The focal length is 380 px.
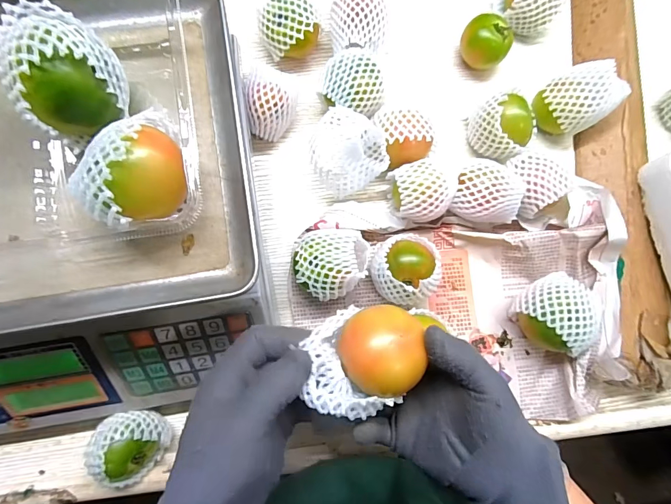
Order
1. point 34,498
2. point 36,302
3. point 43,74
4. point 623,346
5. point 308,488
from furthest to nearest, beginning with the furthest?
1. point 623,346
2. point 34,498
3. point 308,488
4. point 36,302
5. point 43,74

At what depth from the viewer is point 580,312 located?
0.328 meters

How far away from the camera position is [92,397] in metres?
0.313

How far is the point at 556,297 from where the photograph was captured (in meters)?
0.332

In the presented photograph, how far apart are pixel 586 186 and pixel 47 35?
0.459 m

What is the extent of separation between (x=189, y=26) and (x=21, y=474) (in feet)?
1.371

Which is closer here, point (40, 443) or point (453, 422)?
point (453, 422)

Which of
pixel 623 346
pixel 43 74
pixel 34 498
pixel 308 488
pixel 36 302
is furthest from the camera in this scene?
pixel 623 346

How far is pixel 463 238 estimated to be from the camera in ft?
1.246

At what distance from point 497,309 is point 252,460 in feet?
0.906

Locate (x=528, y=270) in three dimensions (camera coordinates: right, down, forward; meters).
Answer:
(0.194, 0.019, 0.380)

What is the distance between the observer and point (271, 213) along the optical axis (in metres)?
0.385

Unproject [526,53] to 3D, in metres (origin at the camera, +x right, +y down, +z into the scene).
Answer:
(0.218, -0.226, 0.431)

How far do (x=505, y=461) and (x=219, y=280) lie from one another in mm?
219

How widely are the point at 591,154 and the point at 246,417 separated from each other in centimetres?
42.3

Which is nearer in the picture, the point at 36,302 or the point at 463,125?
the point at 36,302

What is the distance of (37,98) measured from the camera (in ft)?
0.697

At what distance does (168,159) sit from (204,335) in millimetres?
140

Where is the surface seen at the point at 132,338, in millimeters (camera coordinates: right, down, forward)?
(-153, 66, 286)

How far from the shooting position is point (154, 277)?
0.259 metres

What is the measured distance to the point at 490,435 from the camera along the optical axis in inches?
9.35

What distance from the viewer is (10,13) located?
0.688 feet
